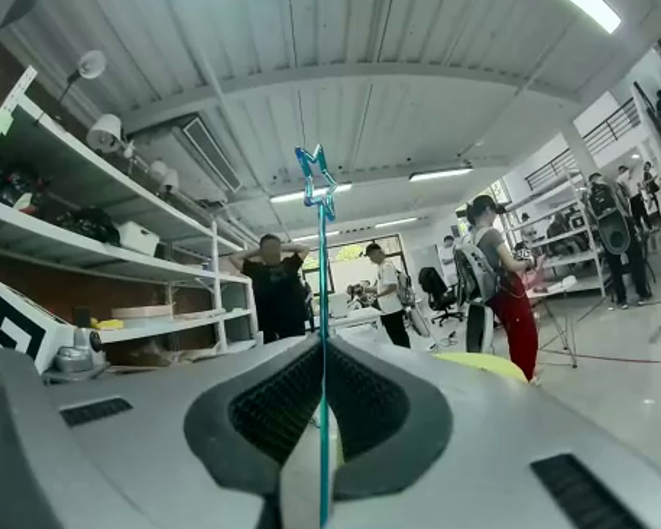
The actual distance between the spot at pixel (456, 59) and the spot at pixel (421, 185) is close to 2.9m.
The range from the camera to the spot at pixel (167, 223) is 1.6m.
Of the spot at pixel (502, 117) and the spot at pixel (421, 185), the camera is farther from the spot at pixel (421, 185).
The camera is separated from the spot at pixel (456, 59) by 1.4m.
